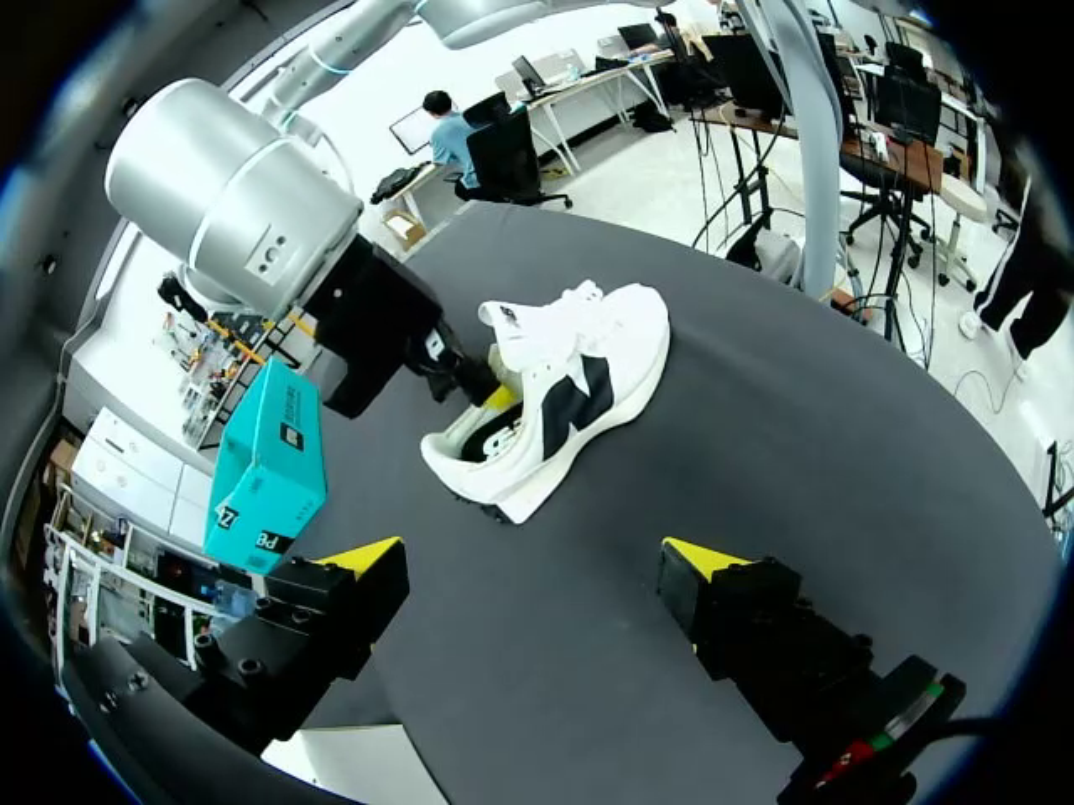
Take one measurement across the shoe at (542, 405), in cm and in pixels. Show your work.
Real span ≈ 24.6 cm
Edge pixels: (496, 513), (595, 286)
Span in the image = sqrt((595 - 496)^2 + (513 - 286)^2) = 248 px
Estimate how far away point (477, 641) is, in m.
0.293
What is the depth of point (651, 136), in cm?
248.0
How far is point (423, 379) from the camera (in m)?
0.555
